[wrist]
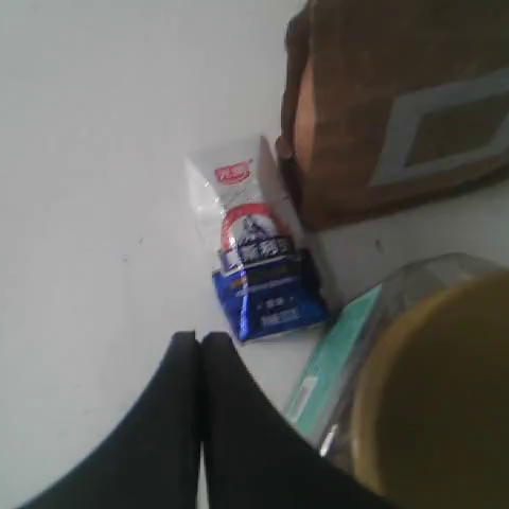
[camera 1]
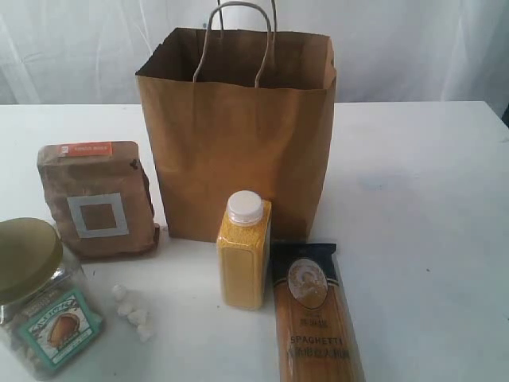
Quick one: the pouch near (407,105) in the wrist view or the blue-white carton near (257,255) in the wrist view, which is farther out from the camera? The more distant is the blue-white carton.
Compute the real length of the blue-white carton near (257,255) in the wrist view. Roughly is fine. Around 10 centimetres, longest side.
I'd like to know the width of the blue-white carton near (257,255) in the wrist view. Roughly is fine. Around 5 centimetres across.
